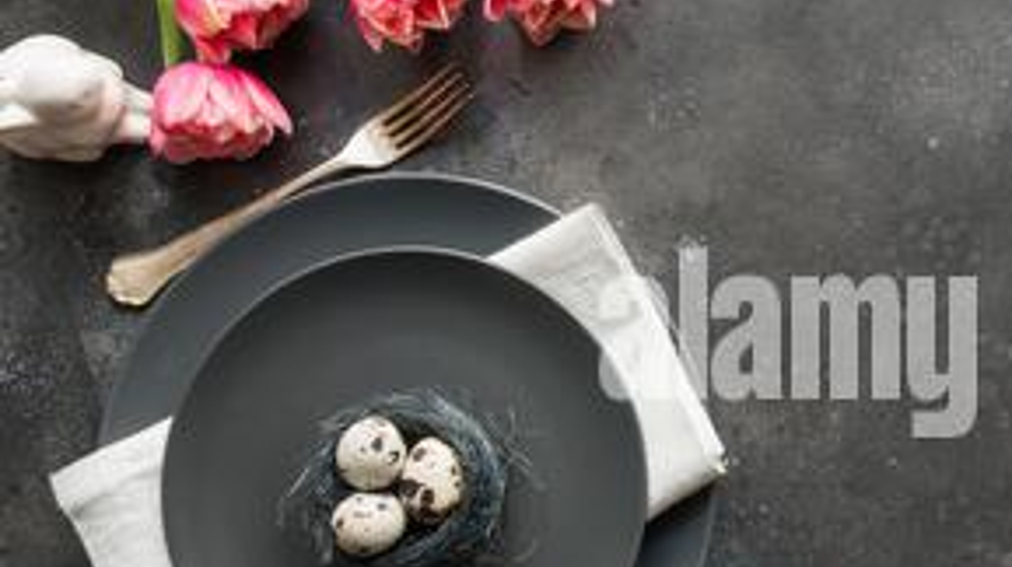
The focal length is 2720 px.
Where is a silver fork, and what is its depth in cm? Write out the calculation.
Location: (351, 159)
Opposite edges: (110, 295), (467, 85)
Apparent span = sqrt((467 - 110)^2 + (295 - 85)^2) = 414 px
Physical span ≈ 18.6 cm
Depth = focal length * physical span / apparent span = 2720 * 18.6 / 414 = 122.2 cm
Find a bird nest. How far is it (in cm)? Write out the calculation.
Location: (418, 544)
Opposite edges: (281, 516), (527, 467)
Apparent span = sqrt((527 - 281)^2 + (516 - 467)^2) = 251 px
Physical span ≈ 10.5 cm
Depth = focal length * physical span / apparent span = 2720 * 10.5 / 251 = 113.8 cm
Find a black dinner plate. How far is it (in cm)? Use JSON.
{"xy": [656, 558], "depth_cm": 118.5}
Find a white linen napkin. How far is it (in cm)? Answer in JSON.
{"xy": [131, 495], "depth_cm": 118.8}
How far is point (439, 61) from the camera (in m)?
1.241
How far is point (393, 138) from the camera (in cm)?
122.5
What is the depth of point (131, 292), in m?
1.225
